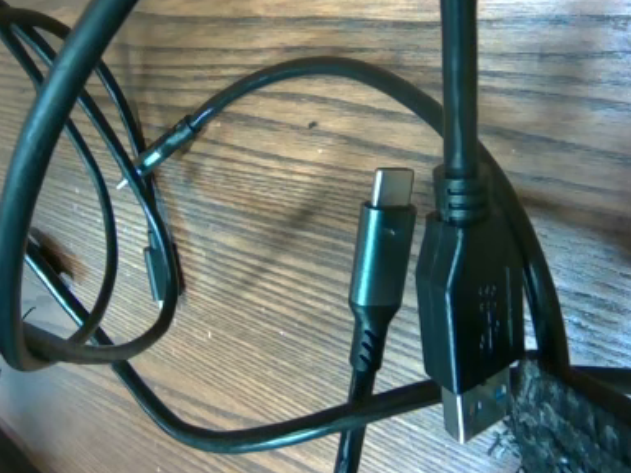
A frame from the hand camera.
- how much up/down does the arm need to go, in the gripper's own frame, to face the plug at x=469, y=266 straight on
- Should be 2.4 centimeters up.
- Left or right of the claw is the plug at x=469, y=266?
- I'm going with right.
